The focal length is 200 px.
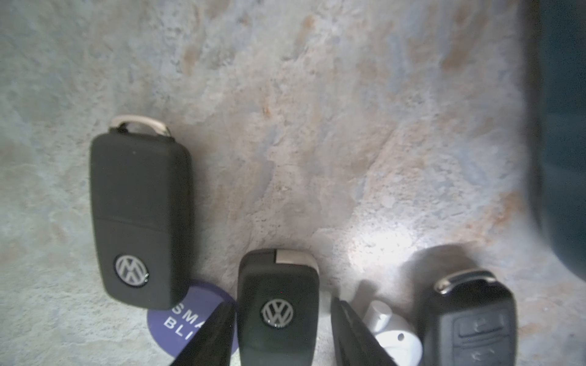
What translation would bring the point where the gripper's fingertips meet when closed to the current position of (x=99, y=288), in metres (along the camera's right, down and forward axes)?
(-0.088, -0.007, 0.001)

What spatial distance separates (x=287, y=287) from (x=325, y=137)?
54mm

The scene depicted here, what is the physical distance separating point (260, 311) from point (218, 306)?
24mm

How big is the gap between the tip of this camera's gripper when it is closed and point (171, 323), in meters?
0.05

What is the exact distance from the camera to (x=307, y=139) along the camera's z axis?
0.246ft

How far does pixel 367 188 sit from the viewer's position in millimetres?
79

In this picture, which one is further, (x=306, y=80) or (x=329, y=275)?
(x=329, y=275)

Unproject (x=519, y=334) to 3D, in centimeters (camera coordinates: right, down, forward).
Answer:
(11.0, 6.2, 9.5)

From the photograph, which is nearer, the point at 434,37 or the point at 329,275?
the point at 434,37

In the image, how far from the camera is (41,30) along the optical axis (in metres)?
0.07

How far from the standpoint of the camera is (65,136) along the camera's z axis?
0.08m

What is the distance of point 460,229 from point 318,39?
86 millimetres

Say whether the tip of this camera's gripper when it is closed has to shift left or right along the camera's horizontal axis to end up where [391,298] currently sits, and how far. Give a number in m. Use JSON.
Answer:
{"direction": "right", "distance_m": 0.048}

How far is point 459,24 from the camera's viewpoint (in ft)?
0.21

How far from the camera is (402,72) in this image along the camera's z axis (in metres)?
0.07

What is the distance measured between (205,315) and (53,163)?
8.5 centimetres

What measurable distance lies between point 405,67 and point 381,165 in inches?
1.21

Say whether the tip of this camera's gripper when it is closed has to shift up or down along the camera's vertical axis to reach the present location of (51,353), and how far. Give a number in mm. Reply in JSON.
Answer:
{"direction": "down", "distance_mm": 32}

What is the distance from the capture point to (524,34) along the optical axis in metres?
0.06

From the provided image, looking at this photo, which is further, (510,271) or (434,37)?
(510,271)

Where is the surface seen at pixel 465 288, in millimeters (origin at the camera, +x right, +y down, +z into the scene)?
(71, 35, 80)

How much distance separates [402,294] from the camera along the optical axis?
9.2 cm

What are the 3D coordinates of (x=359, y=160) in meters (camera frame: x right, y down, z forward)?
(0.027, -0.011, 0.077)

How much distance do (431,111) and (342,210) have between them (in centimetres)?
4.5

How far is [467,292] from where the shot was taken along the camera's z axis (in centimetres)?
7.8
